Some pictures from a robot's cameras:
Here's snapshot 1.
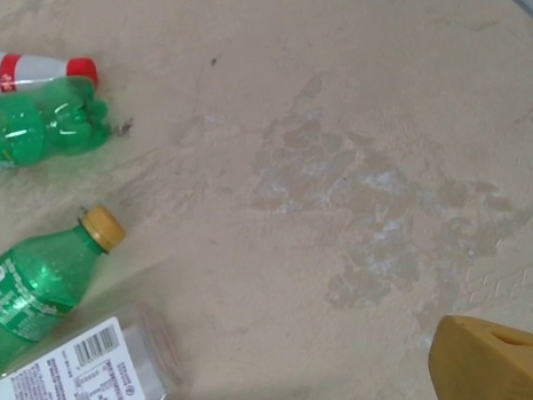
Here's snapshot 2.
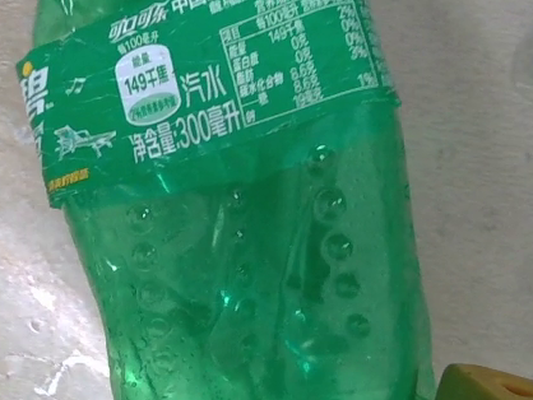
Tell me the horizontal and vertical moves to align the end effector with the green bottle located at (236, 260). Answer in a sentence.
The gripper is lined up with the green bottle located at (236, 260) once it moves 0.3 inches right and 1.0 inches up.

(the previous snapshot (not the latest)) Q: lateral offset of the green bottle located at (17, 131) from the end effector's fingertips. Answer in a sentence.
The TCP must translate sideways to align with the green bottle located at (17, 131), by 5.6 inches left.

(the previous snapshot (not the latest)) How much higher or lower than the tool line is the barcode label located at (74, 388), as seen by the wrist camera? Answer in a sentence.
To line the gripper up with the barcode label located at (74, 388) in its own frame, it must move 6.2 inches down.

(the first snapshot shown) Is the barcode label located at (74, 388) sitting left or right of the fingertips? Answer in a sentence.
Compared with the jaws, the barcode label located at (74, 388) is off to the left.

